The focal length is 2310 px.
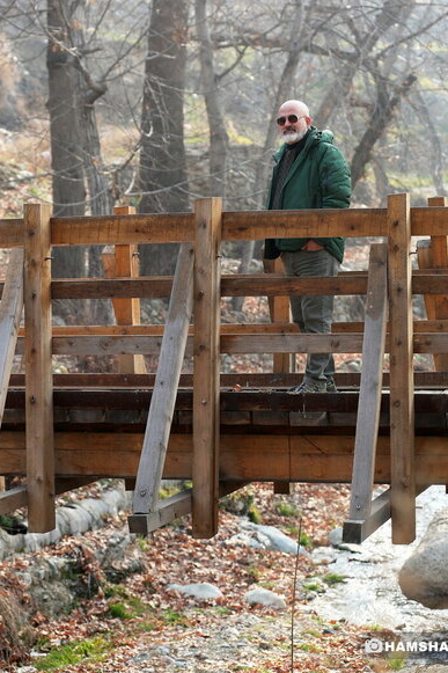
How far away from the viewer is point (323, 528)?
3065 cm

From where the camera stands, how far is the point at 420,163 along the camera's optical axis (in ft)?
223

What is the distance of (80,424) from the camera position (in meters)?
14.2

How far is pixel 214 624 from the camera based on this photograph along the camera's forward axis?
2396cm

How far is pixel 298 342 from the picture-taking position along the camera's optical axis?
43.8 ft

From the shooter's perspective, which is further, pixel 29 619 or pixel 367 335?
pixel 29 619

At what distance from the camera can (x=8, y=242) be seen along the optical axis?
14.2 meters

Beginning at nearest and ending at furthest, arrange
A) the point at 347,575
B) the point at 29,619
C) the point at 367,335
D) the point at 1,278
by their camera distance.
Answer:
the point at 367,335
the point at 29,619
the point at 347,575
the point at 1,278

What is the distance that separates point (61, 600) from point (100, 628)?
20.0 inches

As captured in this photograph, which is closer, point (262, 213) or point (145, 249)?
point (262, 213)

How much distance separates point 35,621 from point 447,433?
9.70 metres

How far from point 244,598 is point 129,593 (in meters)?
1.48

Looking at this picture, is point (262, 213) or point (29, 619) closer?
point (262, 213)

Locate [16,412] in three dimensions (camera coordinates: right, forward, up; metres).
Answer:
(-1.28, 14.31, -0.47)

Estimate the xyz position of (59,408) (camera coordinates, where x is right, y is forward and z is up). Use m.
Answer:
(-1.00, 14.07, -0.44)

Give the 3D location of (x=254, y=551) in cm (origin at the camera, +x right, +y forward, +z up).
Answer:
(37, 2819, -263)

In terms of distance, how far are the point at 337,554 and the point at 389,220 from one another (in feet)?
54.4

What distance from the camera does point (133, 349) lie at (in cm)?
1402

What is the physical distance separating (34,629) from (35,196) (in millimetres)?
21107

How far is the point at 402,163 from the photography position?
5704cm

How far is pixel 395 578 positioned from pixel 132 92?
3309 cm

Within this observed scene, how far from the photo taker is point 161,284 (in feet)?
45.7

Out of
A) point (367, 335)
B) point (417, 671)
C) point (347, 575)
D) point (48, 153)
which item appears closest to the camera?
point (367, 335)
